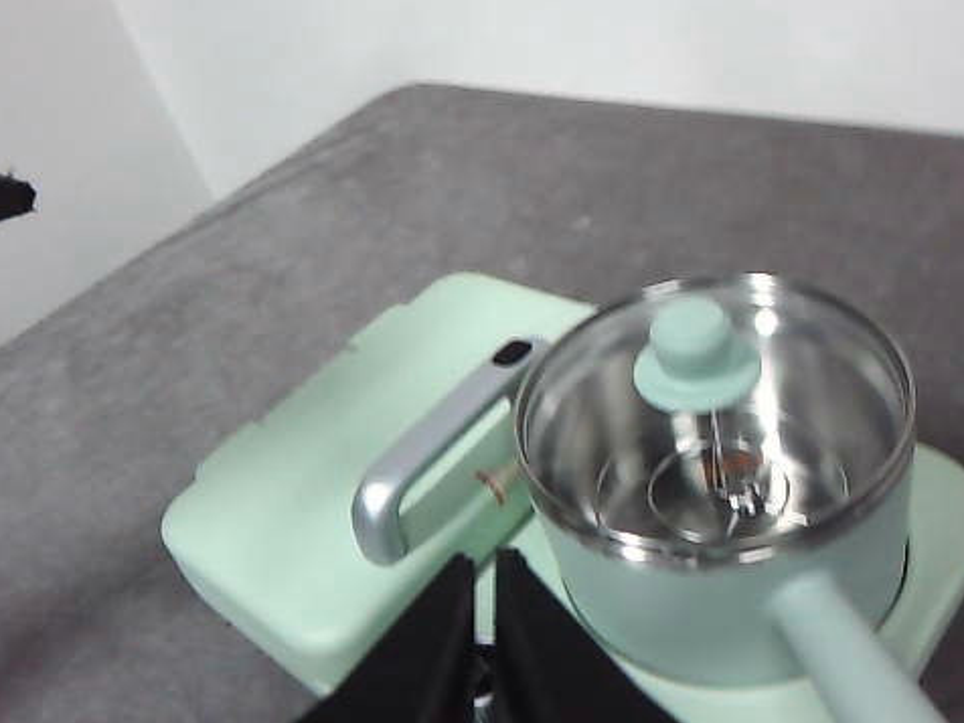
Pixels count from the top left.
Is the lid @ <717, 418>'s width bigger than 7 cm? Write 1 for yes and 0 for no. 1
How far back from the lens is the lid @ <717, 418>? 14.4 in
